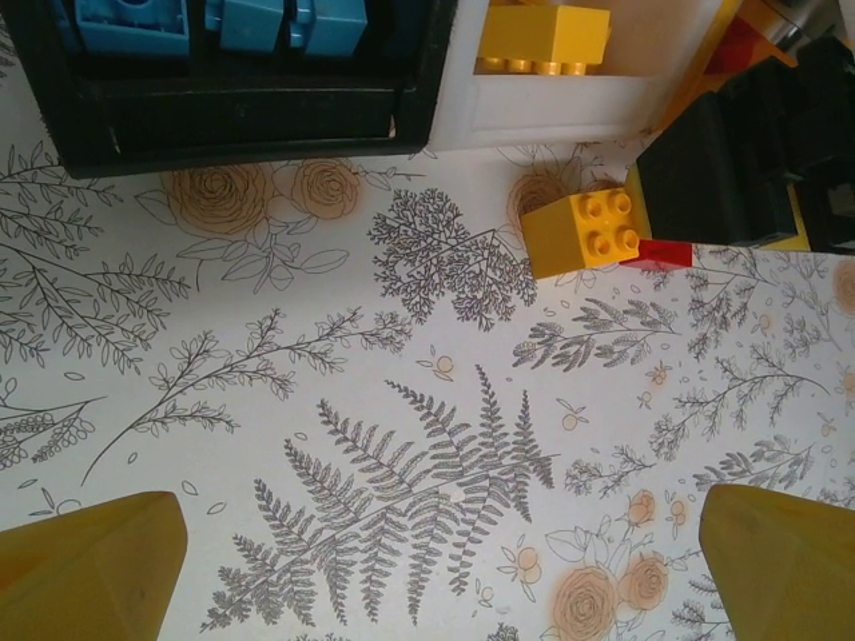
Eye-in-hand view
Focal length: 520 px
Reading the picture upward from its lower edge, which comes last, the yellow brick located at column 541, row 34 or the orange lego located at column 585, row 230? the yellow brick
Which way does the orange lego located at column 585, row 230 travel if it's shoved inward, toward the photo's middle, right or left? left
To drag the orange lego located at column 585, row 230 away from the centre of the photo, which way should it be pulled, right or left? right
